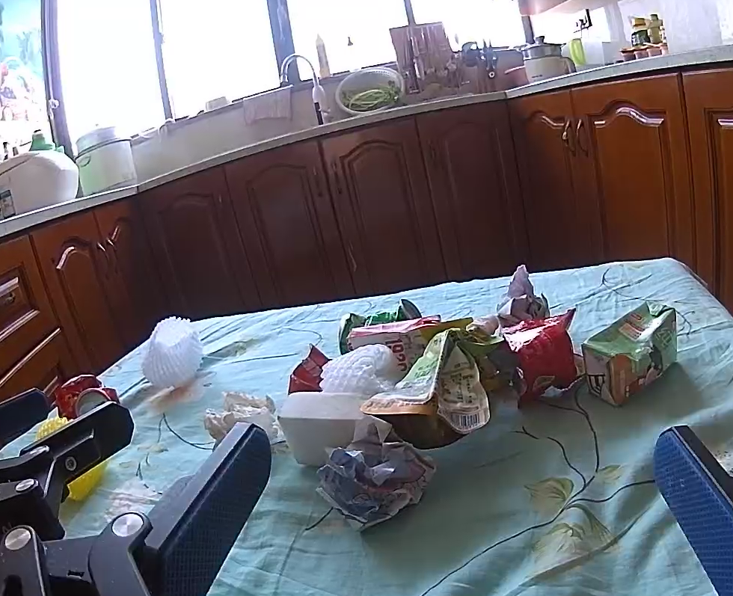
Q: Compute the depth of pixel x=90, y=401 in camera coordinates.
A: 17.9 in
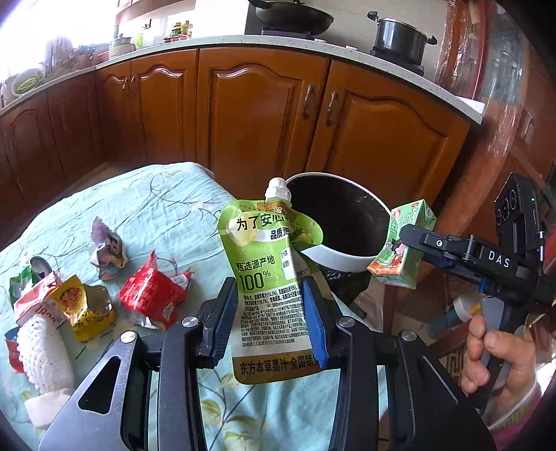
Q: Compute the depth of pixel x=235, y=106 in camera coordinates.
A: 25.2 in
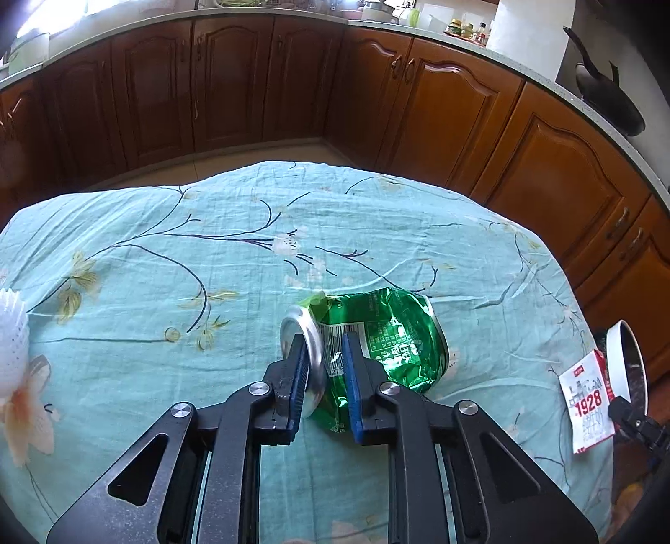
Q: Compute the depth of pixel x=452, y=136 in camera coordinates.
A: 27.0 in
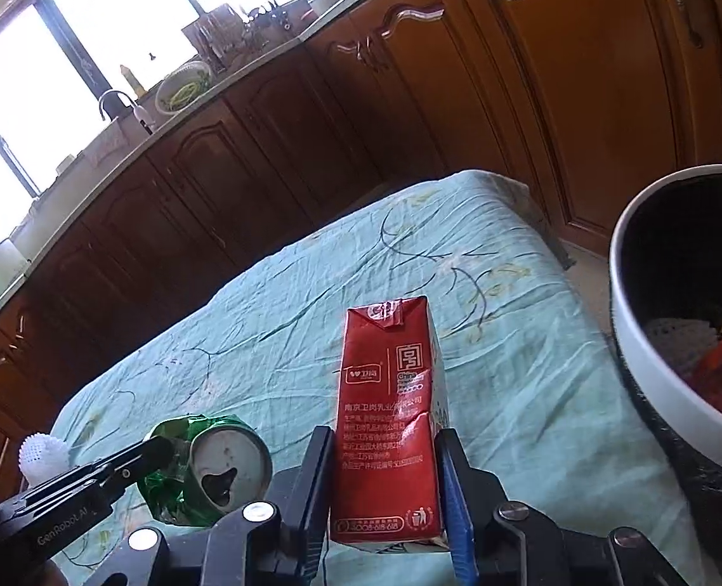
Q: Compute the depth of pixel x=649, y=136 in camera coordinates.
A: 17.5 in
